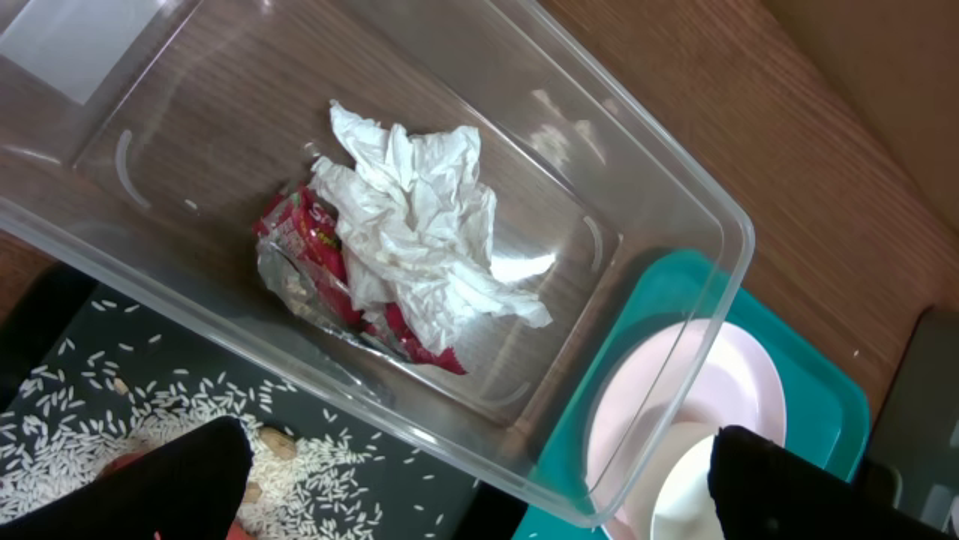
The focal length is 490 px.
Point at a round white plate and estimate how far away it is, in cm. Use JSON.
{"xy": [734, 396], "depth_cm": 39.5}
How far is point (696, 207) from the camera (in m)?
0.275
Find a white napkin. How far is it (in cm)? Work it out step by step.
Position in the image: (414, 204)
Endpoints: (345, 247), (493, 194)
Span in the image = √((493 − 345)² + (247 − 194)²) = 157 px
Actual span ≈ 8.6 cm
Depth = focal length × actual span ÷ span in the image = 490 × 8.6 ÷ 157 = 26.8 cm
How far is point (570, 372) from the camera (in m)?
0.348
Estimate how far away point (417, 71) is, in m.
0.295
